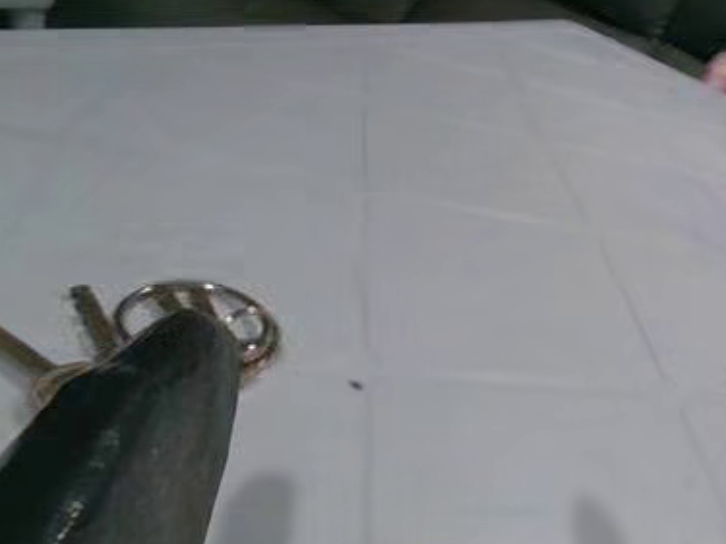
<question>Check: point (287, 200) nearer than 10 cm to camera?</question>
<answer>nope</answer>
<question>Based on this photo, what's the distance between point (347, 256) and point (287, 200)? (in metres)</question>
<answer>It's about 0.040 m.</answer>
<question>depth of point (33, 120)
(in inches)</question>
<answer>Approximately 12.1 in.</answer>
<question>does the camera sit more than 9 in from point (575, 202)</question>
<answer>yep</answer>
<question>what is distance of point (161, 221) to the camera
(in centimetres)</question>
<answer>Close to 27.3 cm.</answer>
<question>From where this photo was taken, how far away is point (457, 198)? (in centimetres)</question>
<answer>Roughly 35.8 cm.</answer>
